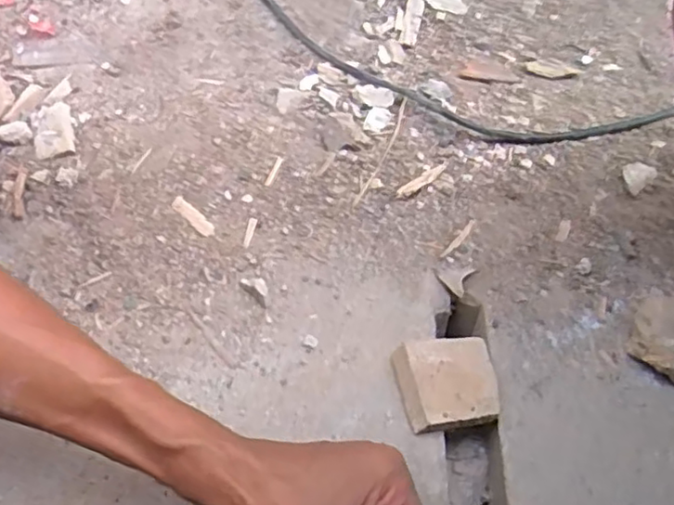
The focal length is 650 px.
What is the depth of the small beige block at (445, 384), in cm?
42.4
